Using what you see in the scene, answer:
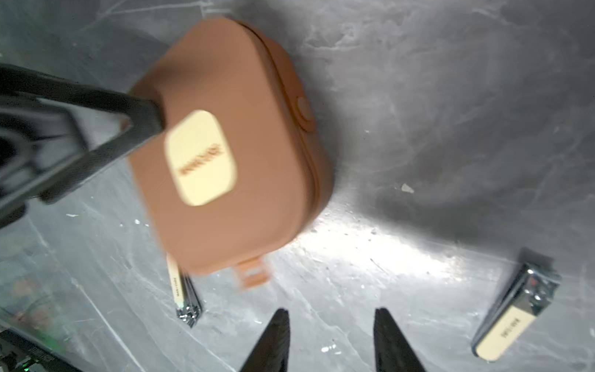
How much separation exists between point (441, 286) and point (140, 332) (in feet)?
0.89

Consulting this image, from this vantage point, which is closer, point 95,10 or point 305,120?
point 305,120

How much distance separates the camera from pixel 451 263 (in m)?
0.12

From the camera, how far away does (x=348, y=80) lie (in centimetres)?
12.1

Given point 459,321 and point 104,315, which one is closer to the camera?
point 459,321

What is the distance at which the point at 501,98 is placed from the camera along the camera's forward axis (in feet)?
0.32

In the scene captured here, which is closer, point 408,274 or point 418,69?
point 418,69

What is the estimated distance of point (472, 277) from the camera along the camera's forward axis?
116 mm

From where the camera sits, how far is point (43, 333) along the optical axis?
13.66 inches

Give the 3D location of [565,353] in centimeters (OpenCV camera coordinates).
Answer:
(12.5, 7.3, 10.6)

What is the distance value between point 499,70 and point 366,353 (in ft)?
0.51

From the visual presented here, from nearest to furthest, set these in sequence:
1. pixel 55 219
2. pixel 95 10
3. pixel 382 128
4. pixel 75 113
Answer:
pixel 75 113
pixel 382 128
pixel 95 10
pixel 55 219

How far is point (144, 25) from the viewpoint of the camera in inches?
6.57

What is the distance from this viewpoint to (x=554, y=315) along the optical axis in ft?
0.34

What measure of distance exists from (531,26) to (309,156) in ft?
0.33

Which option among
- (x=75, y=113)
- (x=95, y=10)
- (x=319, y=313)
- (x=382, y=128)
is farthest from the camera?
(x=95, y=10)

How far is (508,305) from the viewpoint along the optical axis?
0.11 meters

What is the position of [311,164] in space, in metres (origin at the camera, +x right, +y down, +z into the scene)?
(0.007, -0.009, 0.110)

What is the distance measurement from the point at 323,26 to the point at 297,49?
16mm

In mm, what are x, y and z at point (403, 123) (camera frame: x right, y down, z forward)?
(51, -28, 115)

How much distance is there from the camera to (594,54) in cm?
8.3
